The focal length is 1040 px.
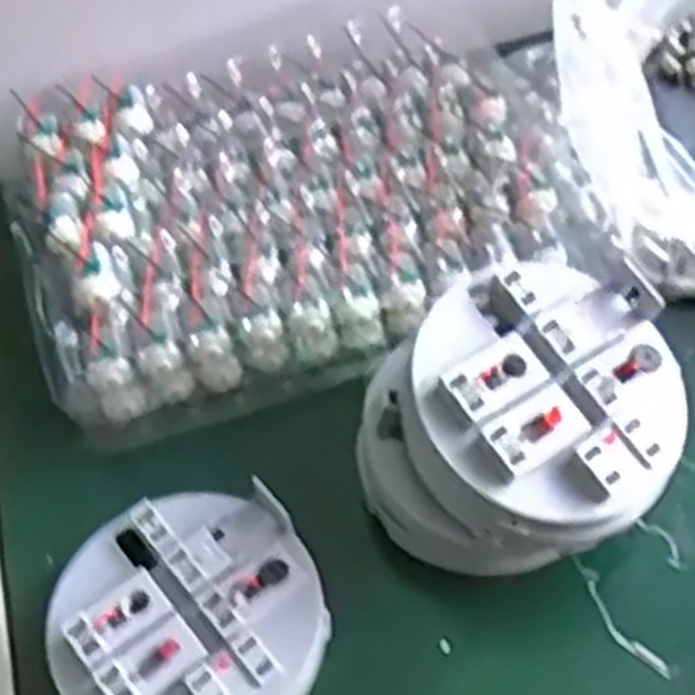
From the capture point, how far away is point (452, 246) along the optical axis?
47.3cm

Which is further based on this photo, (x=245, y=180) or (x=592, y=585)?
(x=245, y=180)

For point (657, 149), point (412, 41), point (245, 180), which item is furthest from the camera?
point (412, 41)

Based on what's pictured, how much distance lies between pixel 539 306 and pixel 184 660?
0.607 ft

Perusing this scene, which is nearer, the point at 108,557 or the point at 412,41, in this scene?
the point at 108,557

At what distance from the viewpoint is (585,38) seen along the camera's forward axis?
480mm

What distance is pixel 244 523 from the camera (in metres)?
0.419

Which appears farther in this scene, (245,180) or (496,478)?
(245,180)

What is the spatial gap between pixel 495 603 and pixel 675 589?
0.230 feet

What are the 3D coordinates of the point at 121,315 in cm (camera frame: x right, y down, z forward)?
(-9.8, -1.4, 45.7)

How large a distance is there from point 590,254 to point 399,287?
10.2 cm

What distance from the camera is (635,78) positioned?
467 mm

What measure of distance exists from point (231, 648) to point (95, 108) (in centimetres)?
28.9

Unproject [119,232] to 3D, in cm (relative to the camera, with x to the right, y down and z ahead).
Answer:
(-10.5, -5.3, 48.3)

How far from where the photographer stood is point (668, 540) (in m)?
0.410

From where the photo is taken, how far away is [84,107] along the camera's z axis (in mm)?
532

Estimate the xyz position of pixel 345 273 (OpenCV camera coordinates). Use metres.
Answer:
(-0.001, -0.033, 0.468)

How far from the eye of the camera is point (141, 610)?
0.394 m

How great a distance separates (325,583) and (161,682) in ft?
0.246

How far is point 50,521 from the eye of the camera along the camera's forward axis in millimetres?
443

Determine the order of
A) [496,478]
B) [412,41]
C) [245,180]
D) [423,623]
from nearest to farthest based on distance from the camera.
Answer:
[496,478], [423,623], [245,180], [412,41]

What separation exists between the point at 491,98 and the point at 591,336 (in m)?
0.190

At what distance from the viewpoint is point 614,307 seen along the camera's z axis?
0.407 metres
